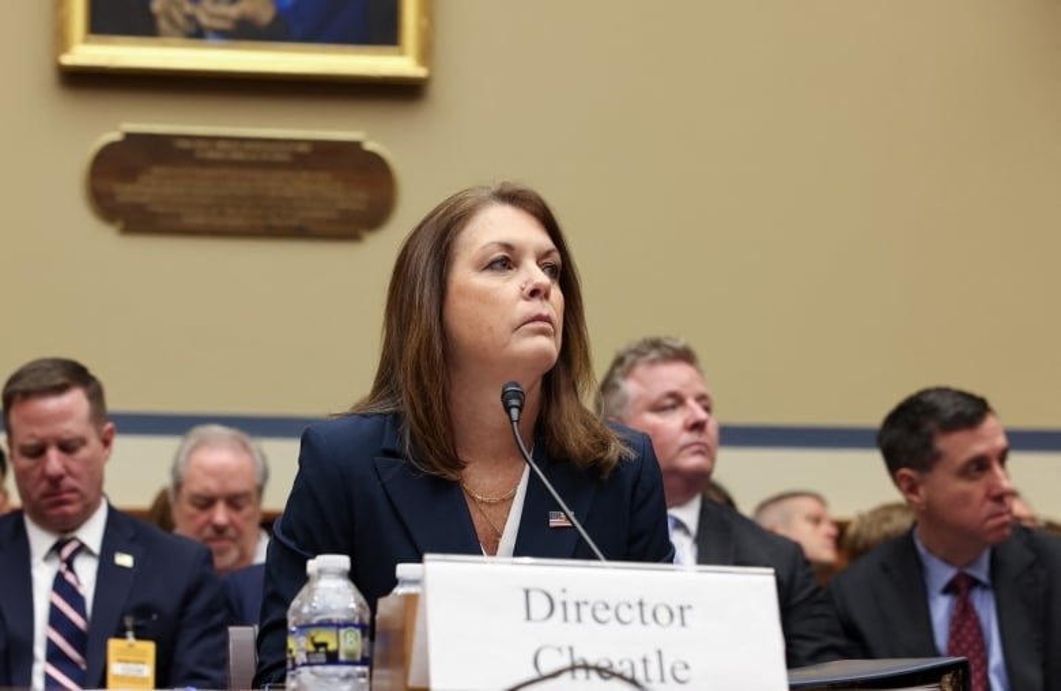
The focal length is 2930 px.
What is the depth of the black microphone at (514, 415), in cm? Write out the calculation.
Opposite edges: (509, 381), (598, 560)
Physical size across the view ~ 34.4 cm
Size in pixels = sqrt((598 - 509)**2 + (560 - 381)**2) = 200 px
Depth = focal length * physical size / size in pixels = 2930 * 34.4 / 200 = 504.0 cm
